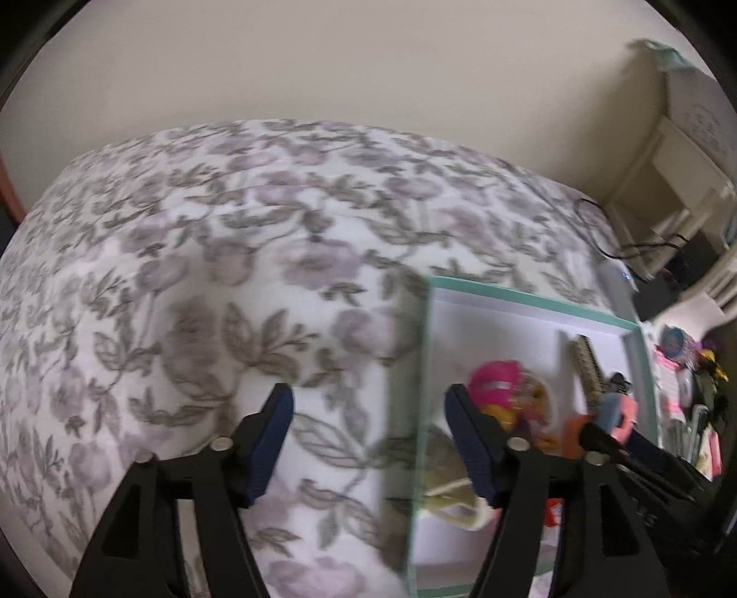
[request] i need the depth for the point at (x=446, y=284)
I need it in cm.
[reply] 21.8 cm
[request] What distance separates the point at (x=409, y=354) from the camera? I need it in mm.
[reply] 214 mm
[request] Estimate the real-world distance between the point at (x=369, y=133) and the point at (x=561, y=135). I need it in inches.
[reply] 14.3 in
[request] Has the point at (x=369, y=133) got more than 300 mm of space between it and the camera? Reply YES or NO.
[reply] YES
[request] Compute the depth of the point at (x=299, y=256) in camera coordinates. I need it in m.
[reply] 0.243 m
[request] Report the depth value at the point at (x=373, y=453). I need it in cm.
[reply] 17.7 cm
